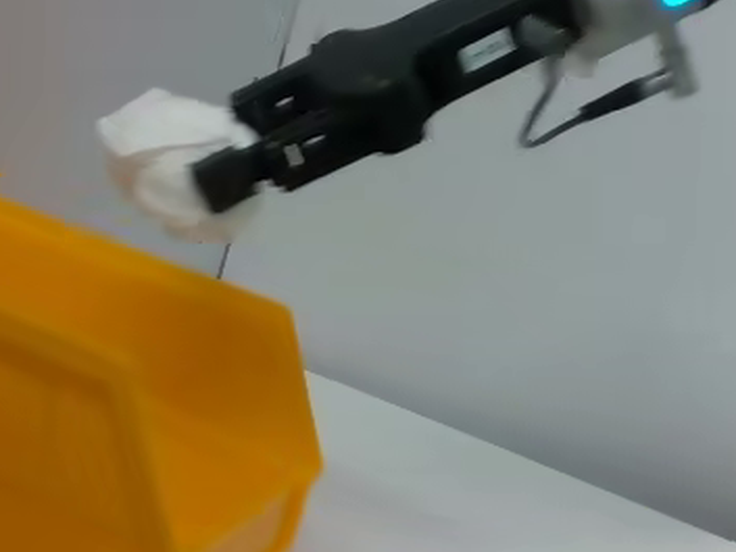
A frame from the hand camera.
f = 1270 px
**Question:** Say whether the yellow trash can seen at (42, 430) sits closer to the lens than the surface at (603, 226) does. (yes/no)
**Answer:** Yes

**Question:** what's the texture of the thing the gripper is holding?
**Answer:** crumpled and wrinkly

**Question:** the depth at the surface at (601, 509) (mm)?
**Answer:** Somewhere near 795 millimeters.

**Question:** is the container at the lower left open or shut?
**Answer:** open at the top

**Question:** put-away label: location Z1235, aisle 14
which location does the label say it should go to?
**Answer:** it should go to location Z1235.

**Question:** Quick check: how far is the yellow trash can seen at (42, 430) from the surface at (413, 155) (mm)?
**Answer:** Best guess: 485 millimeters.

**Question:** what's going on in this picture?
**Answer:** a black robot gripper is holding a crumpled white item, maybe tissue or paper, above a yellow-orange container near a pale wall.

